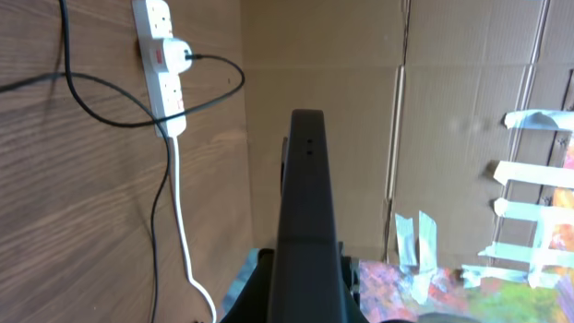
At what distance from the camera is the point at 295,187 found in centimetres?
9.0

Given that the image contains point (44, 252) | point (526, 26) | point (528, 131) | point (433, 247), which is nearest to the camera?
point (44, 252)

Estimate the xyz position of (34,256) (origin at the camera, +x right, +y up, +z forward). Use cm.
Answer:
(-25.4, -9.5, 29.8)

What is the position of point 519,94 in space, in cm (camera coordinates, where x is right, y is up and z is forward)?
(58.9, 17.0, 75.5)

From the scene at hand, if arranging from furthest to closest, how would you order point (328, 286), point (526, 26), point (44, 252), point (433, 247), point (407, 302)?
point (407, 302) > point (433, 247) > point (526, 26) > point (44, 252) > point (328, 286)

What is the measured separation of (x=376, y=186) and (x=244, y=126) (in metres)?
0.429

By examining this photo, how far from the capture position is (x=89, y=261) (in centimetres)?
36.4

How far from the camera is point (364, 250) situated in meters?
0.957

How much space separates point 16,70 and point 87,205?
0.523 ft

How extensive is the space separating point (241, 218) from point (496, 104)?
0.759 meters

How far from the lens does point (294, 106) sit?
33.96 inches

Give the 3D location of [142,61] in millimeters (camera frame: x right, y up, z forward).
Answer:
(-214, 148, 442)

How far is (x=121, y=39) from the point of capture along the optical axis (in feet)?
1.312

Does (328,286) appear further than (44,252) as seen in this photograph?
No

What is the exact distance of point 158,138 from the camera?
48.8 centimetres

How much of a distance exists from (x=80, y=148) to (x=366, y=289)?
3.080ft

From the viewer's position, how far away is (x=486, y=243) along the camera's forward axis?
884 mm

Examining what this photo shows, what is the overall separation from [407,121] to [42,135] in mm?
782

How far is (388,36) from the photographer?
771 mm

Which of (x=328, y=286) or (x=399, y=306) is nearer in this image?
(x=328, y=286)

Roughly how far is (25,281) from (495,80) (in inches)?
38.10

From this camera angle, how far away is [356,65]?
31.65 inches
